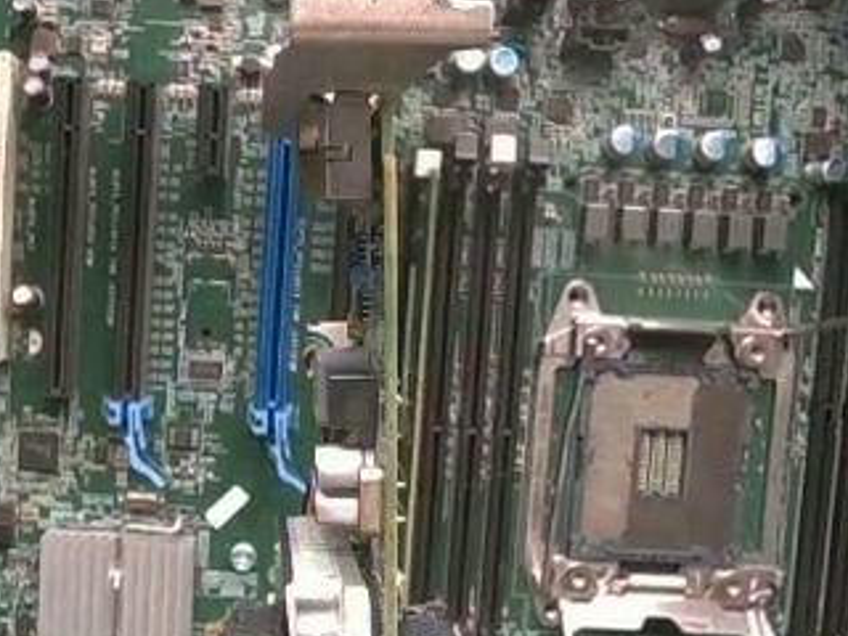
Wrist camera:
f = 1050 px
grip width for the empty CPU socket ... 5 cm
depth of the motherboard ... 30 cm
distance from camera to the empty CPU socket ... 31 cm
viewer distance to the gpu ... 14 cm
